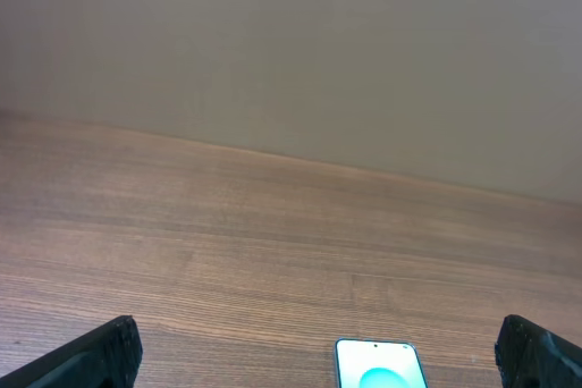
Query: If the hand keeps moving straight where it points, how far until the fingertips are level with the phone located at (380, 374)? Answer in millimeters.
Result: 125 mm
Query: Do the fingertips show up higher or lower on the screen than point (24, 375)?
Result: higher
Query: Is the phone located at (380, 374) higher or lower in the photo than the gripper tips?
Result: lower
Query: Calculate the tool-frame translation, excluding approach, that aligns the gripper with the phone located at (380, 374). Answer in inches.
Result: right: 1.8 in; down: 6.6 in
